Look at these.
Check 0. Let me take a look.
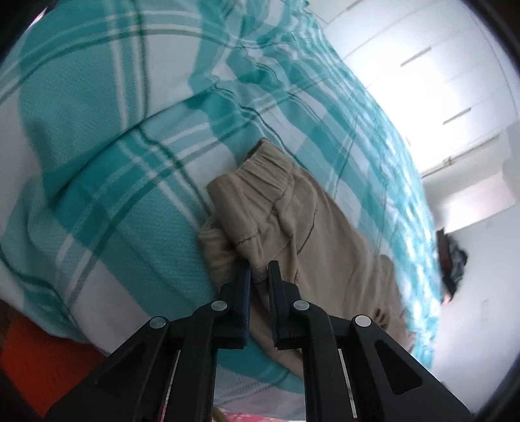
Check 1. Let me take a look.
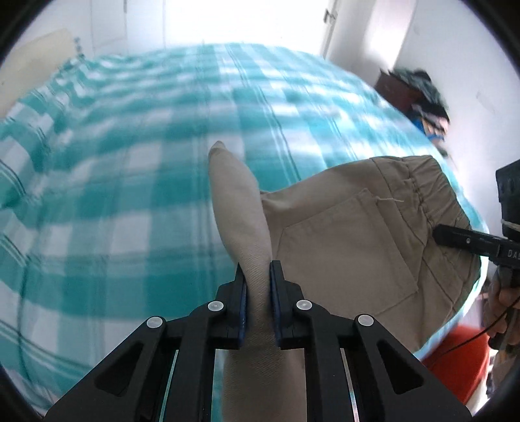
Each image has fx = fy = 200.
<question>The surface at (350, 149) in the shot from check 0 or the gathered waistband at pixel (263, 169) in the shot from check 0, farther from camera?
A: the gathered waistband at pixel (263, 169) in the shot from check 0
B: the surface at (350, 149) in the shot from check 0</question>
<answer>B</answer>
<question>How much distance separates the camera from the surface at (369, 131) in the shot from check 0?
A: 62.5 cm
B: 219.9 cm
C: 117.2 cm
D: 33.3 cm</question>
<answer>A</answer>
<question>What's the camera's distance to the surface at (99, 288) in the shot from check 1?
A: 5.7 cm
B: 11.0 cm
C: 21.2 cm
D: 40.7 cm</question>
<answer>C</answer>
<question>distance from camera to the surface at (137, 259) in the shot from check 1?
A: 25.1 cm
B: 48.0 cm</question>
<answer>A</answer>
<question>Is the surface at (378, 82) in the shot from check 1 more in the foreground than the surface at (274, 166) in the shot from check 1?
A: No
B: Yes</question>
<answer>A</answer>
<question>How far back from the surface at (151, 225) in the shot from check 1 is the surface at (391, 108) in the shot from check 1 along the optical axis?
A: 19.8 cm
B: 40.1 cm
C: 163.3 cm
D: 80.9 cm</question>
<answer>B</answer>
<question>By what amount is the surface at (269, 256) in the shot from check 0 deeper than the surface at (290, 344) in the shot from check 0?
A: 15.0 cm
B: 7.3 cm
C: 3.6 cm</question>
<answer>B</answer>
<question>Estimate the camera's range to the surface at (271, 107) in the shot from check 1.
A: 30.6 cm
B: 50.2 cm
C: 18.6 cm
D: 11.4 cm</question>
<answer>B</answer>
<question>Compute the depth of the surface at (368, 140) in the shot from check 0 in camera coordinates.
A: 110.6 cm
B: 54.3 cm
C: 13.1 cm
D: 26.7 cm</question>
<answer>B</answer>
